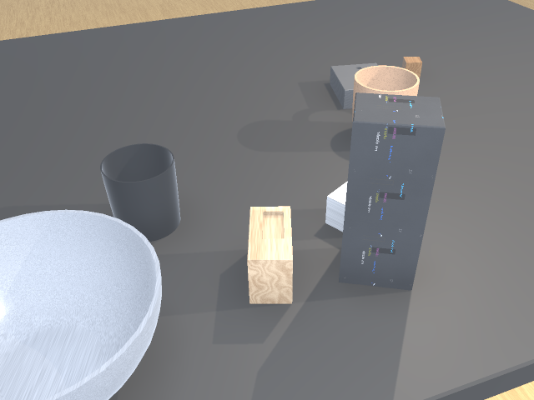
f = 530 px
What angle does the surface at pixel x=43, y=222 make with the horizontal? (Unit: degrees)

84

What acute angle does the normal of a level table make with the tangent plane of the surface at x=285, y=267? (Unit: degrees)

0

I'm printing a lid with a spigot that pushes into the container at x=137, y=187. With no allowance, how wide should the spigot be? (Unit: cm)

6.3

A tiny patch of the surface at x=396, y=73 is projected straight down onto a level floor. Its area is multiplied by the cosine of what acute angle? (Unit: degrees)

90

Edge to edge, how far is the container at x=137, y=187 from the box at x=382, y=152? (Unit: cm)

15.6

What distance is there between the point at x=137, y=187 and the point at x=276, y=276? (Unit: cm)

14.4

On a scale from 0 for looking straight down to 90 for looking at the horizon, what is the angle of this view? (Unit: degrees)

53

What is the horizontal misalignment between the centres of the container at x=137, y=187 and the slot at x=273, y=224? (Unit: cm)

13.9

